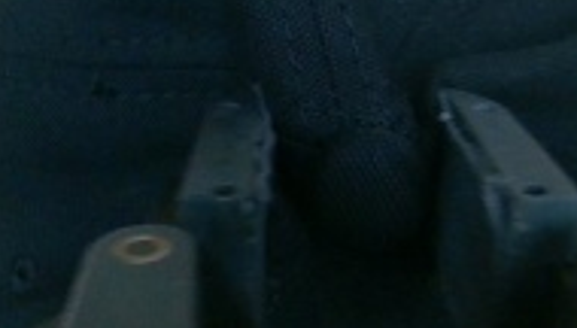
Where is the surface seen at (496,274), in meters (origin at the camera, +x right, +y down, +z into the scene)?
(0.024, 0.013, 0.077)

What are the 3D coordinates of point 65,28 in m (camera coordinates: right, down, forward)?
(-0.038, -0.023, 0.110)

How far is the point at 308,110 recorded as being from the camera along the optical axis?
3.82 inches

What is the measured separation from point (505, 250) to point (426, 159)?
0.023m

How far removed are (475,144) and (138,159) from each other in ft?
0.185

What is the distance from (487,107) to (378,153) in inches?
0.69

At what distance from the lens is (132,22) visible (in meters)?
0.108

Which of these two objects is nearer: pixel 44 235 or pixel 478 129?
pixel 478 129

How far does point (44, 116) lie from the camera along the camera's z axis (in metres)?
0.114

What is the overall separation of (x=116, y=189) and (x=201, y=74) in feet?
0.086

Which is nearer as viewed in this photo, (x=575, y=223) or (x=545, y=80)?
(x=575, y=223)

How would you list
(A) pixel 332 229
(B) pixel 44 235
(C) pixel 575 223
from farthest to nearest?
(B) pixel 44 235 → (A) pixel 332 229 → (C) pixel 575 223

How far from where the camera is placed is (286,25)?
3.85 inches

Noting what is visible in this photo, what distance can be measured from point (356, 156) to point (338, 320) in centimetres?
2.7

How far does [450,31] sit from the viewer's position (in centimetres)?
11.0

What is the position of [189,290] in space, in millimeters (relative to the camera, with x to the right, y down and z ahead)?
(-10, 12, 65)

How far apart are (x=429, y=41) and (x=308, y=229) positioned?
0.122 ft

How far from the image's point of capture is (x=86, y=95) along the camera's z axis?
0.111 meters

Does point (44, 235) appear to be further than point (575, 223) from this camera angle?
Yes

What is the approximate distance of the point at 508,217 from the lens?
2.95 inches

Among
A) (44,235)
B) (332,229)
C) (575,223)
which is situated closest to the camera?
(575,223)

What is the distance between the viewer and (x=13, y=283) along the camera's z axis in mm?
124

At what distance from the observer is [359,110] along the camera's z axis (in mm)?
96
